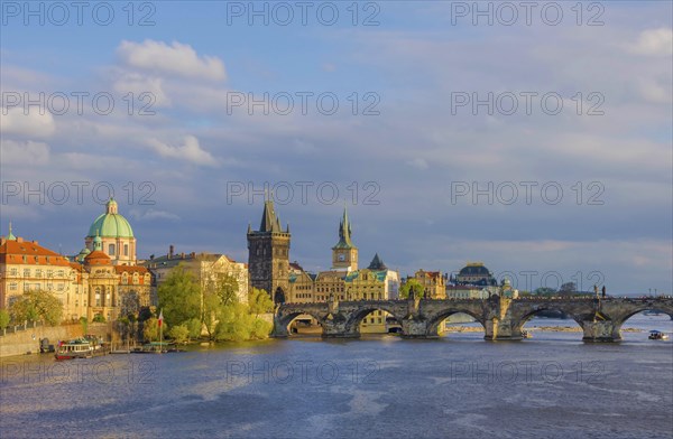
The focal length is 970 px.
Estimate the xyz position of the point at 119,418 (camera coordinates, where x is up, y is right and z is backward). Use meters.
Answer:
(-15.44, -16.83, -74.94)

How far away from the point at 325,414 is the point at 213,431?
36.8 ft

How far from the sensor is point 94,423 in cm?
7219

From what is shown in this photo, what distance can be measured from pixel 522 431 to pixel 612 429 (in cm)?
700

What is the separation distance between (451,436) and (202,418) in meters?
20.0

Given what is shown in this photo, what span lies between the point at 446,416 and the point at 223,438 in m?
19.9

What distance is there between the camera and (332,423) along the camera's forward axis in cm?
7412

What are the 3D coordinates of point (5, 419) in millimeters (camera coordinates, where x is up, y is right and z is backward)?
(-15102, -25001, -72875)

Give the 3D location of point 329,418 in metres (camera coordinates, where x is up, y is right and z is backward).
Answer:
(-15.79, -0.58, -76.62)

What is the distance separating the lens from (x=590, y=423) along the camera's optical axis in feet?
246

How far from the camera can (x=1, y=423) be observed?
71125 millimetres

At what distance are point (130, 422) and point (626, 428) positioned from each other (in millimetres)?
37425

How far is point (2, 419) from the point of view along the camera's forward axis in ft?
239

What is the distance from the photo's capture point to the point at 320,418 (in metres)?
76.6

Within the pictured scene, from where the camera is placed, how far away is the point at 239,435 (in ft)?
228

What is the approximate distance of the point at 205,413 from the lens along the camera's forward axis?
7825 cm

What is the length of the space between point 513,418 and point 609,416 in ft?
26.5

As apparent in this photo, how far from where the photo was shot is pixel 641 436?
229ft
